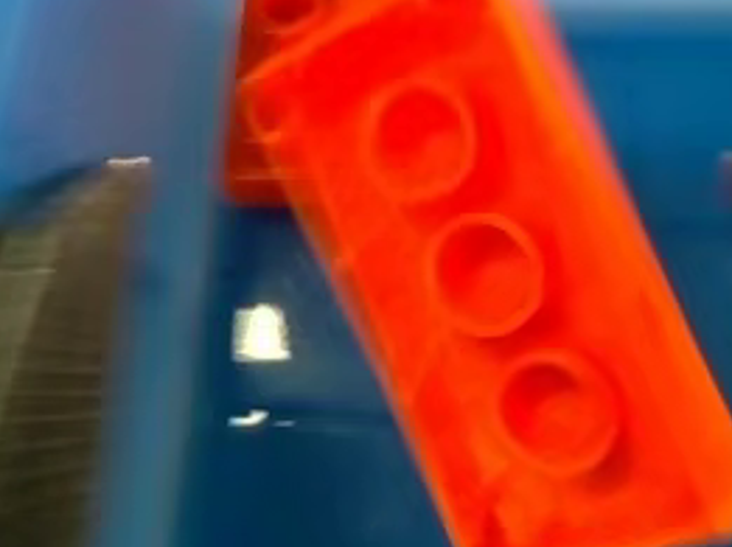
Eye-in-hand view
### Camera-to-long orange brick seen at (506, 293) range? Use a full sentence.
The long orange brick seen at (506, 293) is at a depth of 11.7 cm.

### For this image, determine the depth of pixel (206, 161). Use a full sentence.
The camera depth at pixel (206, 161) is 14.4 cm.

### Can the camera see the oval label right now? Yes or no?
No

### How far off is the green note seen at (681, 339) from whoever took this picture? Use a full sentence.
The camera can't see the green note from here.

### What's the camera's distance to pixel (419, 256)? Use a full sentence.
In camera coordinates, pixel (419, 256) has a depth of 11.9 cm.

